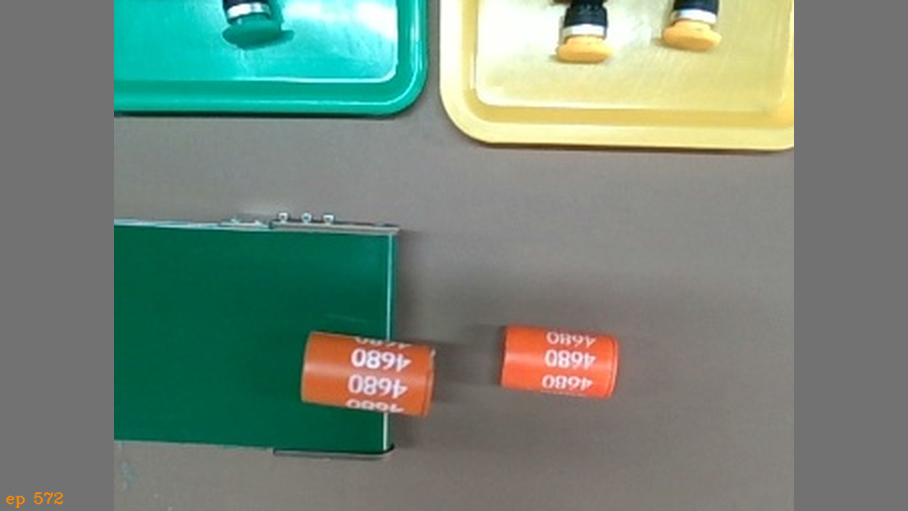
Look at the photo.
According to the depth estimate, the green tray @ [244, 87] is 551 mm from the camera.
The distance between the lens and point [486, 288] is 579 mm.
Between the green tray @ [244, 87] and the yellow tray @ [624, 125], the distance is 261 mm.
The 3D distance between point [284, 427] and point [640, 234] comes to 288 mm.
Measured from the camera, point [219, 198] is 571 mm away.
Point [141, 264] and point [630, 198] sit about 338 mm from each other.
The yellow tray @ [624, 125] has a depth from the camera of 543 mm.
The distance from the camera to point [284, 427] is 522 mm.
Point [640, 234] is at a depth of 572 mm.
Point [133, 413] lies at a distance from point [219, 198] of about 163 mm.
